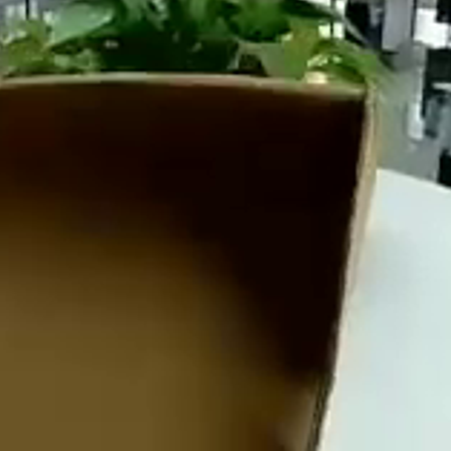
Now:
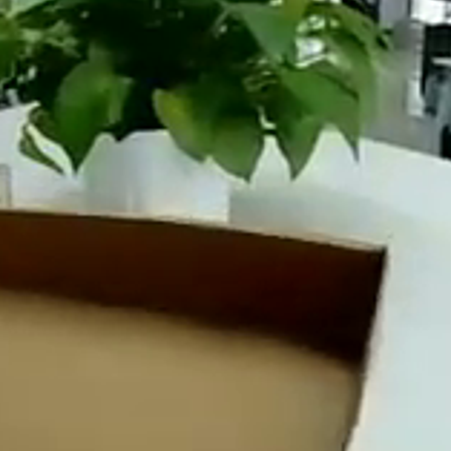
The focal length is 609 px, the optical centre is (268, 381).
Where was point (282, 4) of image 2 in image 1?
[293, 40]
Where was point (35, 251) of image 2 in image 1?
moved
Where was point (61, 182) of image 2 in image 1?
hidden
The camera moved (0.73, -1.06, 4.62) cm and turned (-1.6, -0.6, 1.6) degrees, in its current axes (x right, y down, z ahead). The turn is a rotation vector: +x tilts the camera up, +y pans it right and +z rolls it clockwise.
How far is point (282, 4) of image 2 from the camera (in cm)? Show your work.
In image 1: (293, 40)
Lens distortion: too large to triangulate
Estimated depth ≈ 40.9 cm
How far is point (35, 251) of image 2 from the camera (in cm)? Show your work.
In image 1: it moved, so can't triangulate
Estimated depth ≈ 23.9 cm
